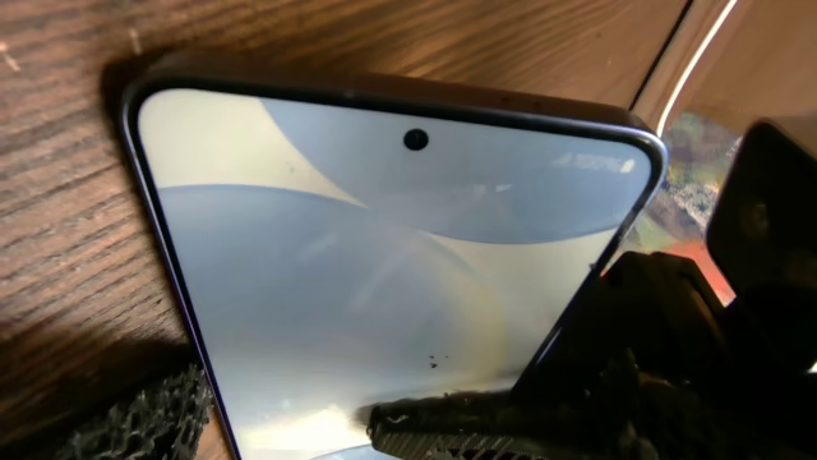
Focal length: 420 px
> Give the end-effector-frame move to the phone, all three parts. Roughly is fine.
Left by 0 centimetres, up by 4 centimetres, back by 1 centimetre.
